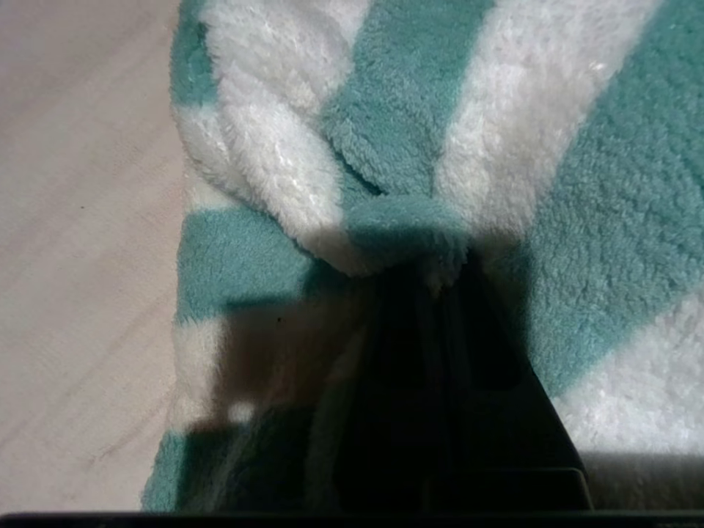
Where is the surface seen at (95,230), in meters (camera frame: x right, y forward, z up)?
(-0.068, 0.133, 0.009)

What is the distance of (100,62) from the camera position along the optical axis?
0.137 metres

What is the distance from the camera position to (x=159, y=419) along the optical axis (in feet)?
0.416

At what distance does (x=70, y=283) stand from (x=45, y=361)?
21mm

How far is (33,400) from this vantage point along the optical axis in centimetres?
13.0

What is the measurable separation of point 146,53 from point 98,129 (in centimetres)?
2.5

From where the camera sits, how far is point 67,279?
0.433 feet

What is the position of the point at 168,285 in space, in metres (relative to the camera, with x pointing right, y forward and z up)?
(-0.048, 0.130, -0.006)

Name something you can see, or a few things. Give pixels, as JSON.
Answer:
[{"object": "fluffy teal-and-white striped cloth", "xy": [581, 182]}]

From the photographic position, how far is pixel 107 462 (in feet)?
0.417

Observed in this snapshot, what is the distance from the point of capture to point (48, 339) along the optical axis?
13.1cm

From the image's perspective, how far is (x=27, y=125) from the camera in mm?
137

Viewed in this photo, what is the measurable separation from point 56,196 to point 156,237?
3.0 cm

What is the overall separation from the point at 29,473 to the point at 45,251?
0.189 feet

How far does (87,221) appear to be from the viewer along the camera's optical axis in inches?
5.24
